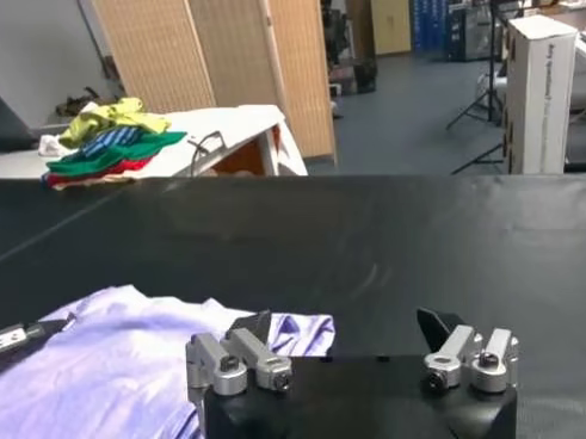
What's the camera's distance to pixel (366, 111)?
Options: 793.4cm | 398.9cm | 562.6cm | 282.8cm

398.9cm

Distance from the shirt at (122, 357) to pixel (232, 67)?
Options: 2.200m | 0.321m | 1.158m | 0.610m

2.200m

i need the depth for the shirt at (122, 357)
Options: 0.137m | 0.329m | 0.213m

0.329m

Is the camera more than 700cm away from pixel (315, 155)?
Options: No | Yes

No

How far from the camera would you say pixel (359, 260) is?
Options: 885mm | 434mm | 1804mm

434mm

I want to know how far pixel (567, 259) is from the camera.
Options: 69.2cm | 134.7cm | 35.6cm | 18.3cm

35.6cm

